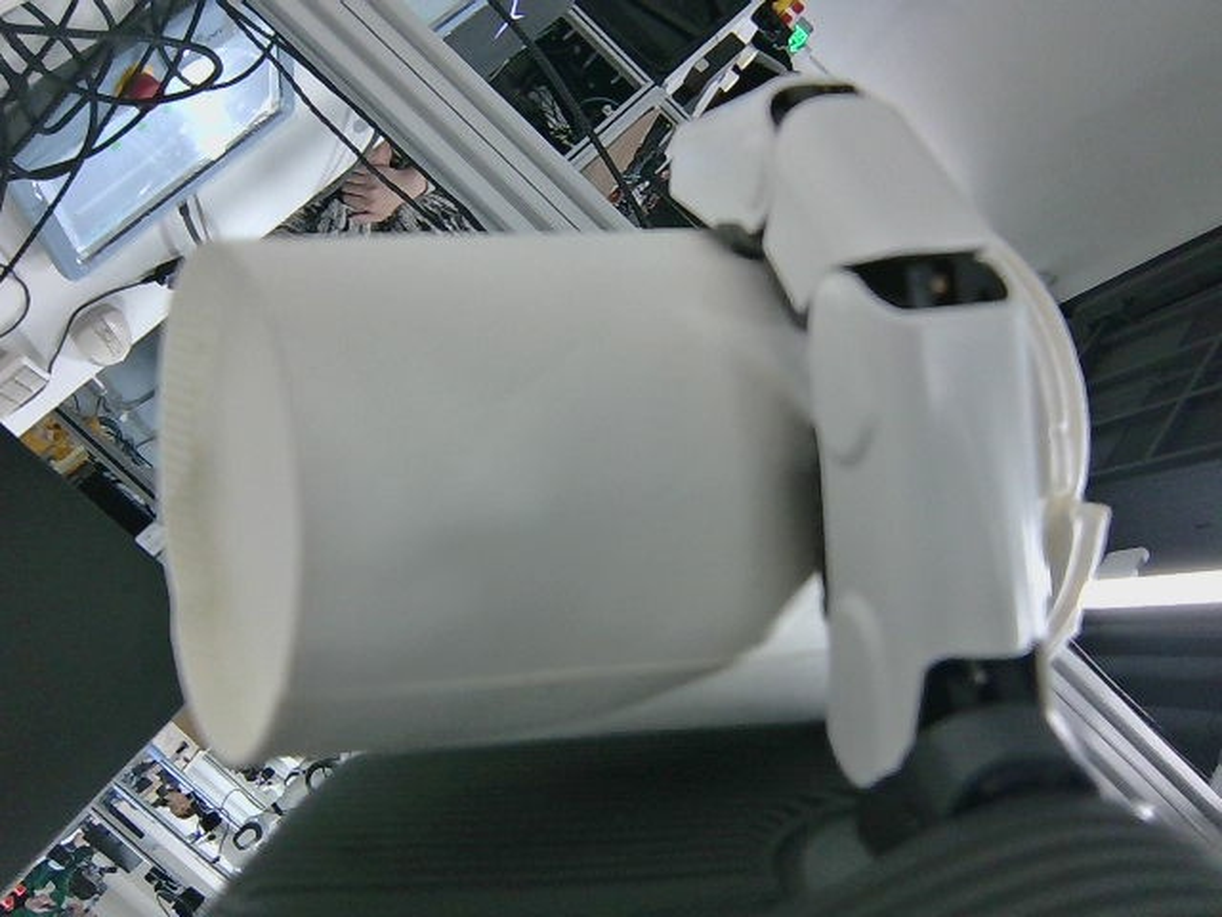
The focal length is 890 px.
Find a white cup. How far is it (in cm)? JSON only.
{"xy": [489, 482], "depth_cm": 8.7}
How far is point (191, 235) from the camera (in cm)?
104.0
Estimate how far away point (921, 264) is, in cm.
8.5
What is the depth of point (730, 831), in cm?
8.8
